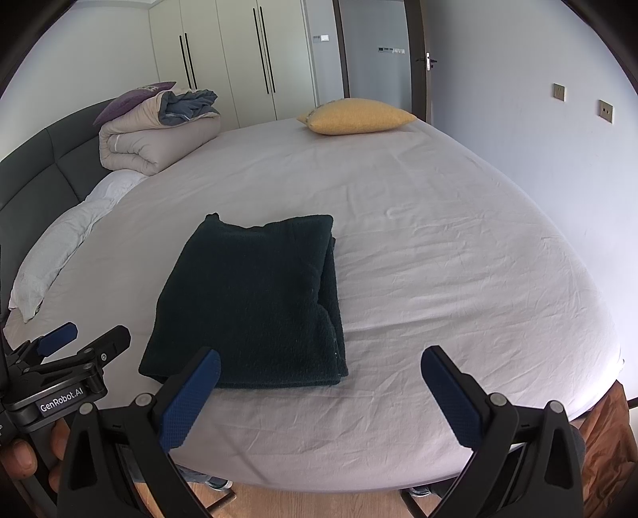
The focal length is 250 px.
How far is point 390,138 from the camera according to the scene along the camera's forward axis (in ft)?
2.474

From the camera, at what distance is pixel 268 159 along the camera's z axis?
71.3 cm

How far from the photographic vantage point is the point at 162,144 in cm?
90.8

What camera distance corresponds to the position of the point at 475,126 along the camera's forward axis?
1360 mm

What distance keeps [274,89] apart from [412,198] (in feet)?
6.898

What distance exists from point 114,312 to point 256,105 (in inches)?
88.58

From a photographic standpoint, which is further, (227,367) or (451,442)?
(227,367)

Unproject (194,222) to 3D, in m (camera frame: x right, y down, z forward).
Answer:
(-0.277, -0.115, 0.474)

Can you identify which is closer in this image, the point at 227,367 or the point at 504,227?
the point at 227,367

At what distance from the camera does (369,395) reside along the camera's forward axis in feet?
0.634

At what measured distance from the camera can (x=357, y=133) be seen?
2.743 feet

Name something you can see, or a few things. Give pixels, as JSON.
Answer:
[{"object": "wall switches", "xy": [605, 110]}]

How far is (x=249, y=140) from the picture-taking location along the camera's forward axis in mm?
1017

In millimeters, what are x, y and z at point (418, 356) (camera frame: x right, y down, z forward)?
(92, 78, 211)

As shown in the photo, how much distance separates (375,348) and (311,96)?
233.7 cm

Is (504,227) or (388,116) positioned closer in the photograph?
(504,227)

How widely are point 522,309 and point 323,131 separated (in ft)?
2.699

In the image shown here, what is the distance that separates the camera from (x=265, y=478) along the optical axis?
14.5cm
